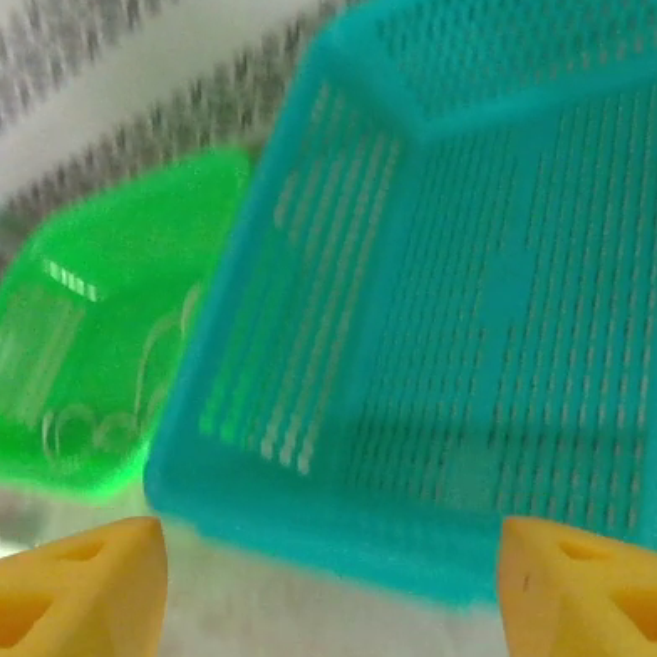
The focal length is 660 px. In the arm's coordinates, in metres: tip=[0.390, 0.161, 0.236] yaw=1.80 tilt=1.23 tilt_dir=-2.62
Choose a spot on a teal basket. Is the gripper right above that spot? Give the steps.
Teal basket: at (450, 337)
Going straight down, the gripper lands: right of the image
Error right in the image ≈ -0.085 m
Error up in the image ≈ 0.196 m
Image right, in the arm's axes = (cos(yaw), sin(yaw)) = (cos(1.80), sin(1.80)) = (-0.227, 0.974)
Image up, in the arm's axes = (-sin(yaw), cos(yaw)) = (-0.974, -0.227)
Move = error right · image right + error up · image up = -0.085 · (-0.227, 0.974) + 0.196 · (-0.974, -0.227) = (-0.172, -0.127) m
Goal = tip + move = (0.390, 0.161) + (-0.172, -0.127) = (0.218, 0.034) m
Length of the move = √((-0.172)² + (-0.127)²) = 0.214 m
Lined up (within 0.02 m)? 0.214 ≥ 0.02, so no
